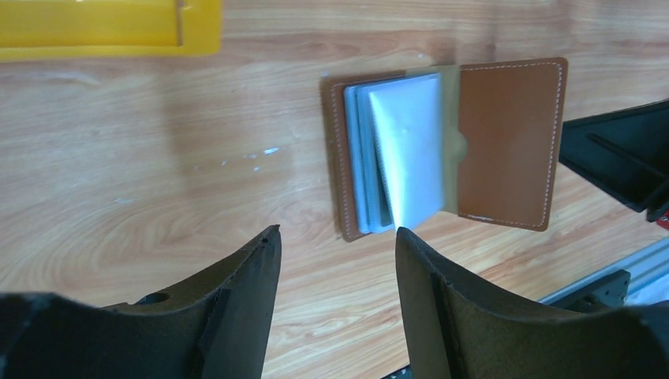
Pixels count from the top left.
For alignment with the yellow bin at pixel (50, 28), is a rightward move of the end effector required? No.
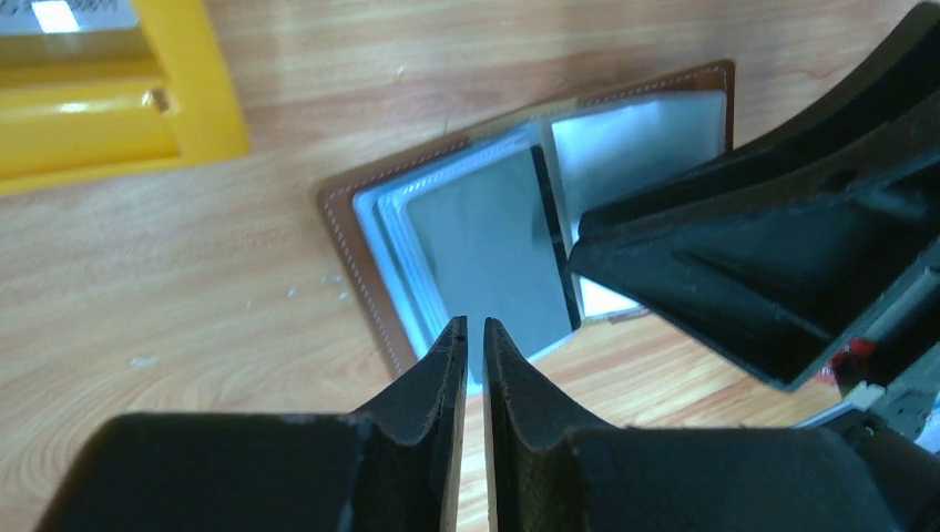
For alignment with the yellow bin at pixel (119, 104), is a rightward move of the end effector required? No.
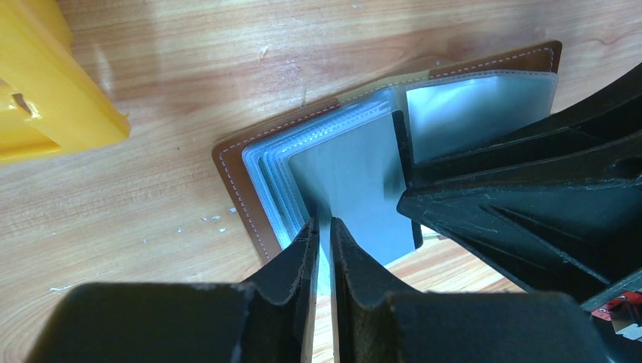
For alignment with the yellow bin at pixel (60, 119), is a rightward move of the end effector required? No.
